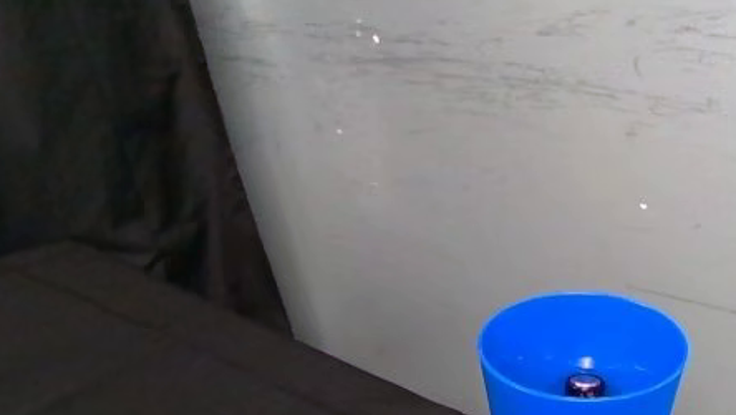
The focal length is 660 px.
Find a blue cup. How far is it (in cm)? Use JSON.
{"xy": [549, 339], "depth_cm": 22.8}
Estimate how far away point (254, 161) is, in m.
0.97
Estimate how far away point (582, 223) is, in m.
0.67
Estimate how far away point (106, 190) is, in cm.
76.6
